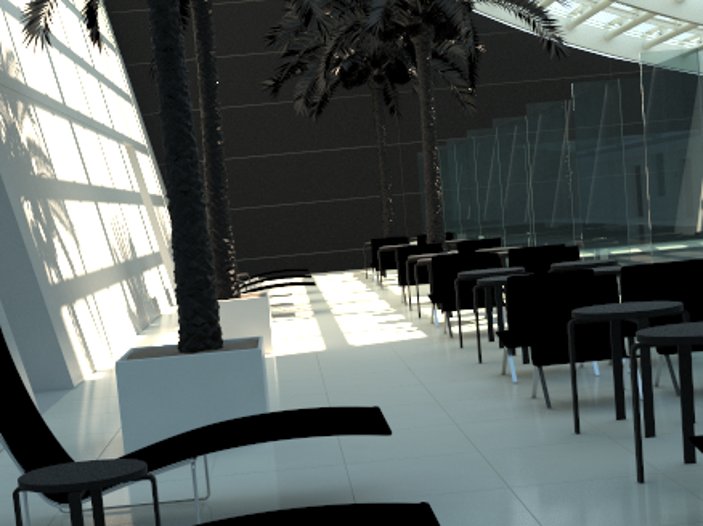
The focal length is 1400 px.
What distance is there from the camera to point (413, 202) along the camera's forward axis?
34.8 meters

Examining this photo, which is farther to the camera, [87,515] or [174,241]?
[174,241]

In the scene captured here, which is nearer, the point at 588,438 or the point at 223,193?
the point at 588,438

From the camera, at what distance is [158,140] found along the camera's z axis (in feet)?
113

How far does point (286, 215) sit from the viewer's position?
3466 centimetres

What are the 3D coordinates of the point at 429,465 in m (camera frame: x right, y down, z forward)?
(0.46, 1.19, 8.15)

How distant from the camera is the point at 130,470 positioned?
590 centimetres

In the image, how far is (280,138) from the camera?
34576 mm

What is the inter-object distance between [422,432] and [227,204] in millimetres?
6954

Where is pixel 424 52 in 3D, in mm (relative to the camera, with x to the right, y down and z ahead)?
(1185, -3406, 23205)

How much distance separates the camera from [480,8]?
112ft

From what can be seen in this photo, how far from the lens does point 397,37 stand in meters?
23.9

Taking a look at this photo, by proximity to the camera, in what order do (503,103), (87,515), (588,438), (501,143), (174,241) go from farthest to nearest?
(503,103), (501,143), (174,241), (588,438), (87,515)

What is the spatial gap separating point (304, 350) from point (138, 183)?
574 inches

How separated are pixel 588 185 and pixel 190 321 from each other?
6.59 metres

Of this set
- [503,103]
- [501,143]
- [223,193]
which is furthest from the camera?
[503,103]

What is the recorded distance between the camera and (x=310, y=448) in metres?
9.12

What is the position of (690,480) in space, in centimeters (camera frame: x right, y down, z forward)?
(174, 112, 714)

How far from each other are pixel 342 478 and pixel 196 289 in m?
2.48

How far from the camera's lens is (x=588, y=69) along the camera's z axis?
115 feet

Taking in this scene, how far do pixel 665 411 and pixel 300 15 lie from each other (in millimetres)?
9418

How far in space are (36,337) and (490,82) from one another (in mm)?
22566

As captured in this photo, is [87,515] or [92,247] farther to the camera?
[92,247]
